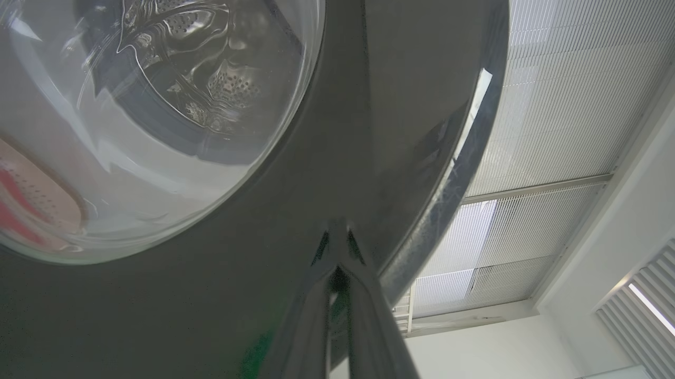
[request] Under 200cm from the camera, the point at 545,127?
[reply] Yes.
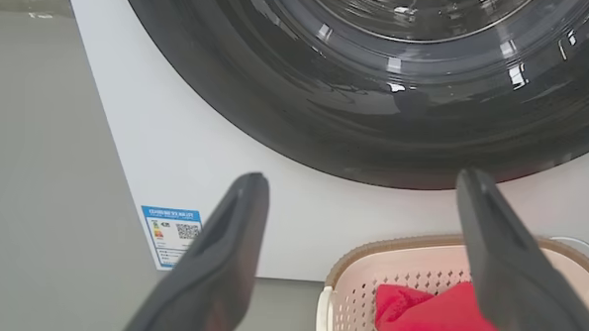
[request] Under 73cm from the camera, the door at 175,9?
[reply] Yes.
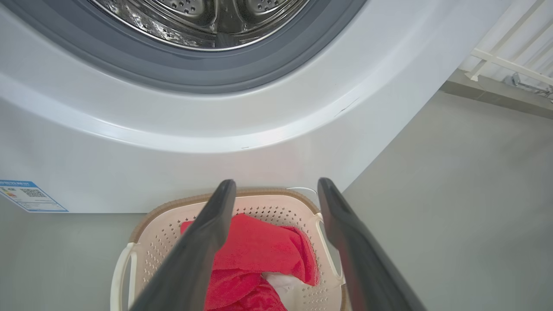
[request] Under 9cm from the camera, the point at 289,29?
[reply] No.
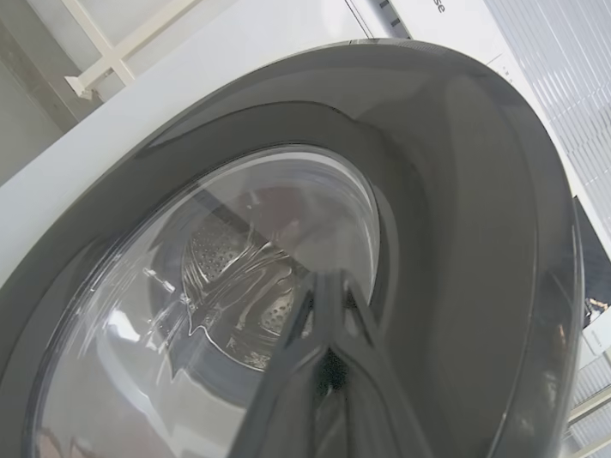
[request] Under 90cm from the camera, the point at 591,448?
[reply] No.
